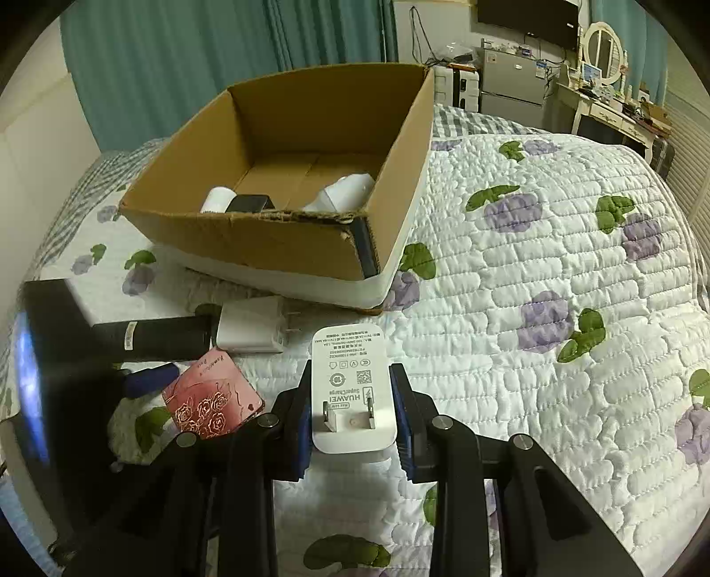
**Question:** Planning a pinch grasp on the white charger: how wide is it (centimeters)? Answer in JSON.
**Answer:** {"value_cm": 2.7}

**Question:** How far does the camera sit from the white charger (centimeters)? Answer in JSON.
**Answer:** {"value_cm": 9.0}

